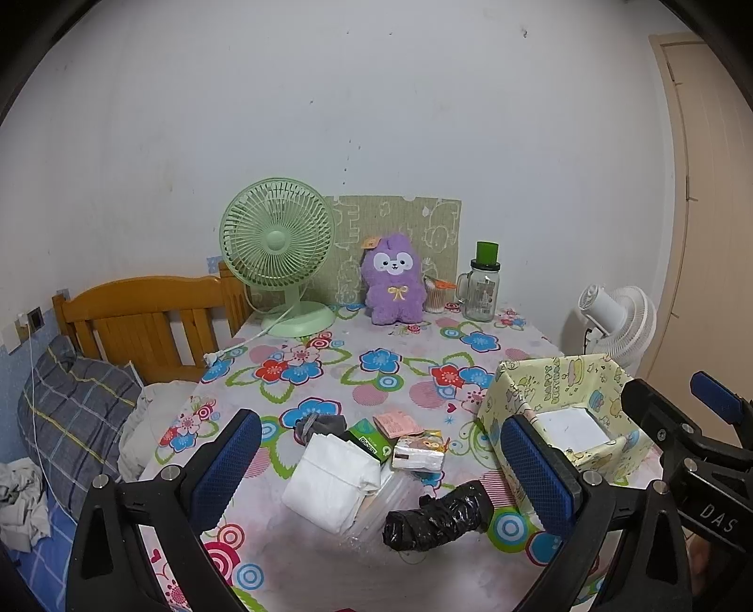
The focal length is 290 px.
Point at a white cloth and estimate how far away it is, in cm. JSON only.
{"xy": [333, 477], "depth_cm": 24.1}
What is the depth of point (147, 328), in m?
0.702
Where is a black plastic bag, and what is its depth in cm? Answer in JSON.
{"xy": [466, 509], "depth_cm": 22.1}
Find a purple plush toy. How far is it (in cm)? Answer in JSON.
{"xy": [390, 269], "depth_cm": 65.1}
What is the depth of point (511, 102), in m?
0.566
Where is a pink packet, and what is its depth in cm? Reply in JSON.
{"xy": [396, 423], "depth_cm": 33.0}
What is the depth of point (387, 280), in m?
0.646
